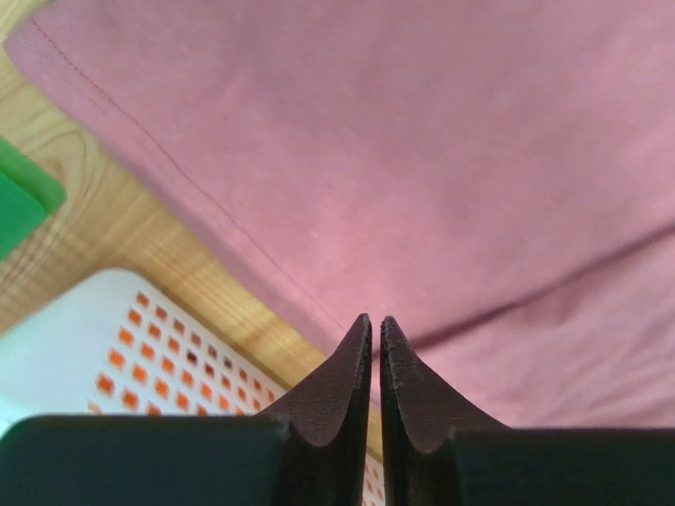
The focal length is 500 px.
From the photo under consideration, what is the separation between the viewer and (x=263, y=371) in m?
0.287

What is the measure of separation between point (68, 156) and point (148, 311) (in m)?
0.075

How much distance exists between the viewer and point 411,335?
0.259 metres

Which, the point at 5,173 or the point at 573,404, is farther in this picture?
the point at 573,404

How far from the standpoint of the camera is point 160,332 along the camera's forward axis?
0.777 feet

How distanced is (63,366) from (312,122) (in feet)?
0.428

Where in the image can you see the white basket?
[53, 316]

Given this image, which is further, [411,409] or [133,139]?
[133,139]

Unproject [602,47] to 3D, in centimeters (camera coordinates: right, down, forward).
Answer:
(9.4, -7.3, 17.0)

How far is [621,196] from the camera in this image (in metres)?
0.203

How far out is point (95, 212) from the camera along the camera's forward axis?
0.759 feet

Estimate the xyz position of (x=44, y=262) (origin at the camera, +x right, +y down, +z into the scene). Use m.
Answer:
(-0.141, 0.005, 0.251)

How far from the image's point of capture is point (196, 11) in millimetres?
177

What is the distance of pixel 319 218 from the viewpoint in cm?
22.1

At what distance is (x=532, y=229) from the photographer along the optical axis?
217mm

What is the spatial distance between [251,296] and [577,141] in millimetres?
166

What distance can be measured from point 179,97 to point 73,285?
0.123m

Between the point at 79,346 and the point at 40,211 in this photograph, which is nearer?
the point at 79,346
